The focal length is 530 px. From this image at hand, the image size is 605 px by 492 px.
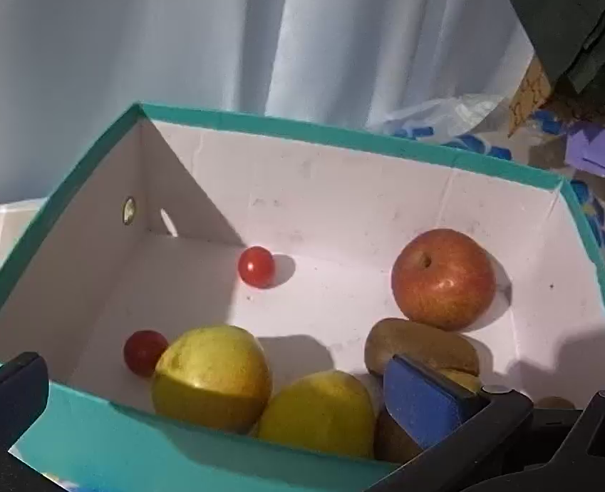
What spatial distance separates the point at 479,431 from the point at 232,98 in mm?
415

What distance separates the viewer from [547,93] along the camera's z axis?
37.7 centimetres

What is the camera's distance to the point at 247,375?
0.247 meters

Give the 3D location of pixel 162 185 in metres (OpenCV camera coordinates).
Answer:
(-0.096, -0.042, 0.357)

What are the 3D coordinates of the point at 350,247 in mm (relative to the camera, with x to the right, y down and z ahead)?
(34, 1, 376)

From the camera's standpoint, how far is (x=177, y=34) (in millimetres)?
393

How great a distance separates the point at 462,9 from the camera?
490 millimetres

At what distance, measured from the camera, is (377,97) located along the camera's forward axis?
0.527 meters

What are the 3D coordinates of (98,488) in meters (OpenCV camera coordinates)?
(-0.098, 0.124, 0.235)

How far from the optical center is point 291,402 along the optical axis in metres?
0.238

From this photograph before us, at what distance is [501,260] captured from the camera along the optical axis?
367mm

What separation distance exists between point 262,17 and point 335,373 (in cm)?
30.4

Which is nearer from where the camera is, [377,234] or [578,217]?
[578,217]

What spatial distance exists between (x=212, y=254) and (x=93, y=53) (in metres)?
0.180

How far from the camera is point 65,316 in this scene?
0.270 m

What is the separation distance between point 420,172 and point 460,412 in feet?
0.811

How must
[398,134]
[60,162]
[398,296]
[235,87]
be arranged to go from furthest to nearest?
[398,134], [235,87], [60,162], [398,296]

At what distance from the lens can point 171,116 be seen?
32.1 centimetres

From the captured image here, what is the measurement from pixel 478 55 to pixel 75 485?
554mm

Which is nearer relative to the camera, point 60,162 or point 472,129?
point 60,162

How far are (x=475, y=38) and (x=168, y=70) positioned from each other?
0.332 metres

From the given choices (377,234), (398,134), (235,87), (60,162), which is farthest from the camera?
(398,134)
